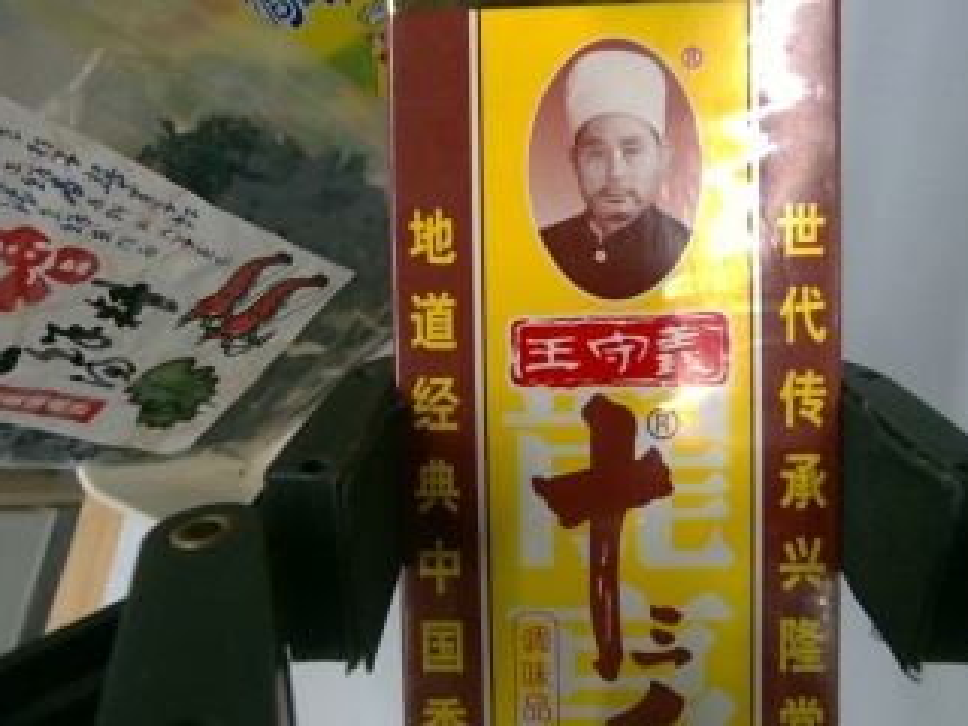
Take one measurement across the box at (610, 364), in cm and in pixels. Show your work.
True size ≈ 5.2 cm
Edge pixels: (400, 364), (839, 364)
Size in the image = 839 - 400 = 439 px
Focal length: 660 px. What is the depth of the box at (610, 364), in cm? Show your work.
Distance from the camera = focal length × true size / size in the image = 660 × 5.2 / 439 = 7.8 cm
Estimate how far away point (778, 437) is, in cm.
7.8
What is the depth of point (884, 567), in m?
0.070
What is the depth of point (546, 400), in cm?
7.9
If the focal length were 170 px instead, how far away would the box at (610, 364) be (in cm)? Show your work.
Distance from the camera = focal length × true size / size in the image = 170 × 5.2 / 439 = 2.0 cm
